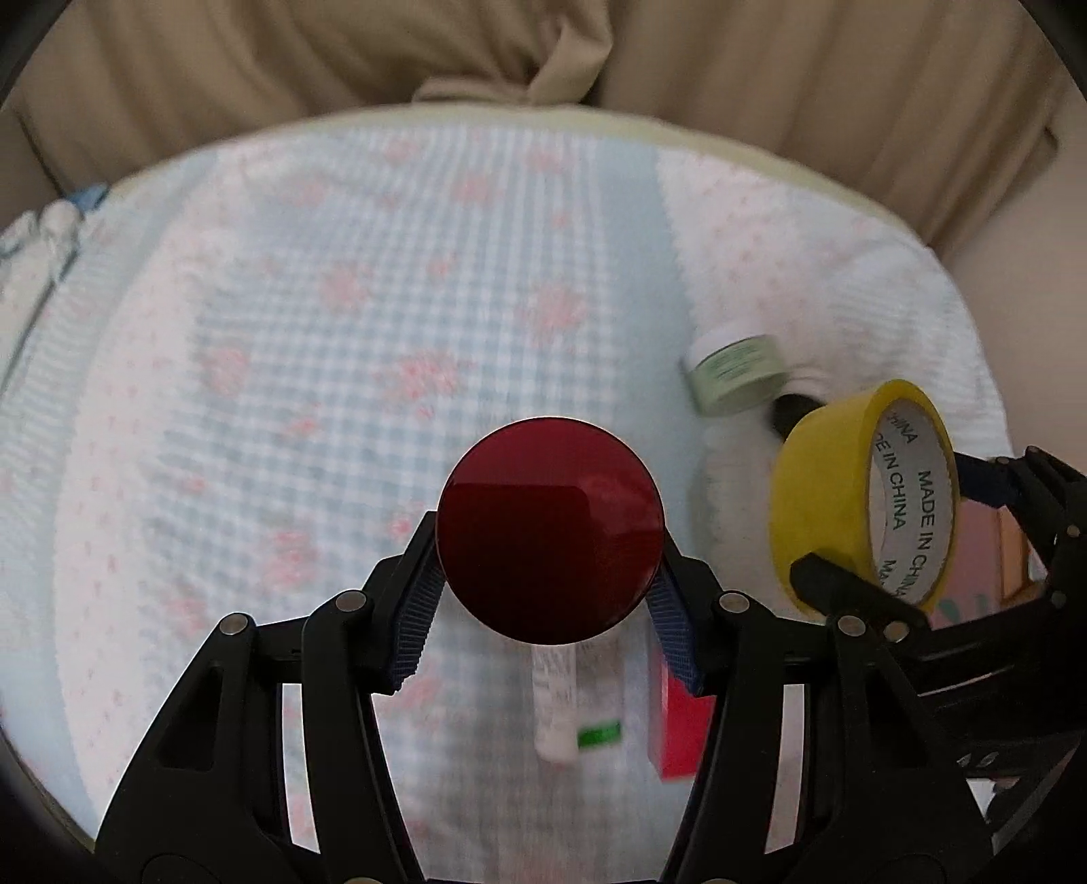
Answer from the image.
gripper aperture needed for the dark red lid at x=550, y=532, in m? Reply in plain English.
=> Side to side, the width of the dark red lid at x=550, y=532 is about 0.052m.
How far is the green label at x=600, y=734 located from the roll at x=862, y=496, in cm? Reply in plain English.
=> The green label at x=600, y=734 and the roll at x=862, y=496 sit about 22.4cm from each other.
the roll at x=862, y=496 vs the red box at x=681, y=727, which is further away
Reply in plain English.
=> Out of the roll at x=862, y=496 and the red box at x=681, y=727, the one further from the camera is the red box.
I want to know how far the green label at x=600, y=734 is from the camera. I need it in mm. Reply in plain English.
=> In camera coordinates, the green label at x=600, y=734 has a depth of 214mm.
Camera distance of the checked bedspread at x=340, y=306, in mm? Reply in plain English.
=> Seen from the camera, the checked bedspread at x=340, y=306 lies at a depth of 319mm.
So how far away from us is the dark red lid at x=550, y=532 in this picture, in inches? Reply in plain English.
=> Looking through the camera, the dark red lid at x=550, y=532 is about 3.5in away.
